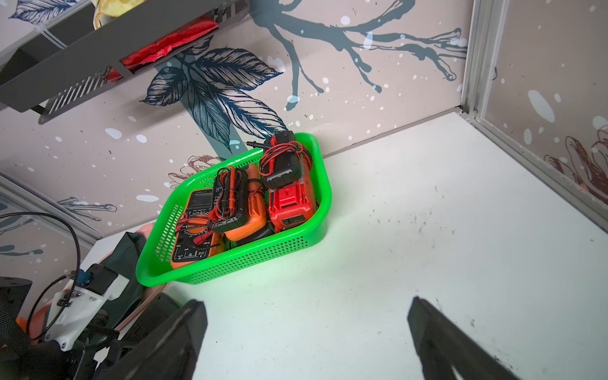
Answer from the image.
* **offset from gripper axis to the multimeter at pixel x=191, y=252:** 8.1 inches left, 7.0 inches down
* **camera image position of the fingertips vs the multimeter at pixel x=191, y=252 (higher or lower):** lower
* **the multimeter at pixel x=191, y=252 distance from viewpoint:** 15.0 inches
